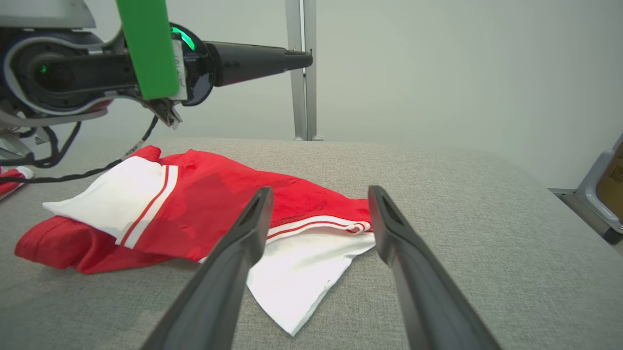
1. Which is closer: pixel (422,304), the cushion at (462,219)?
Pixel (422,304), it seems.
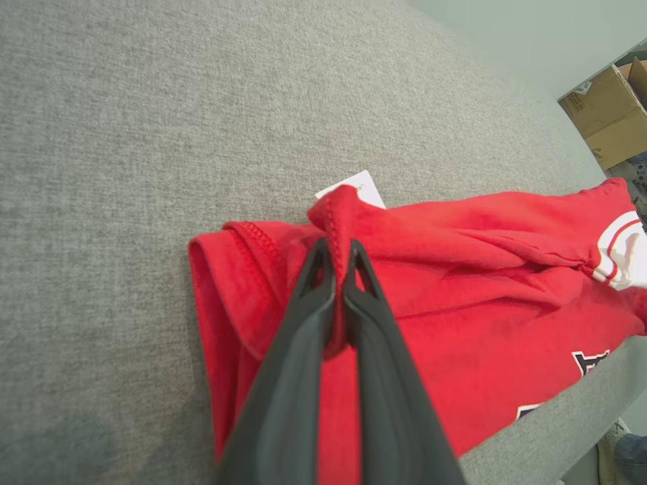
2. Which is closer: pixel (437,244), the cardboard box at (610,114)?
Pixel (437,244), it seems.
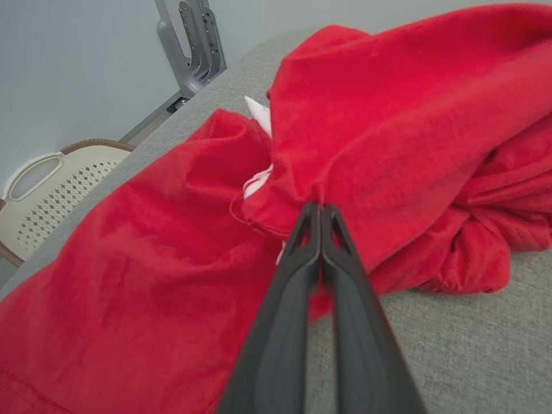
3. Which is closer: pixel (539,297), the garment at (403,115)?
The garment at (403,115), it seems.
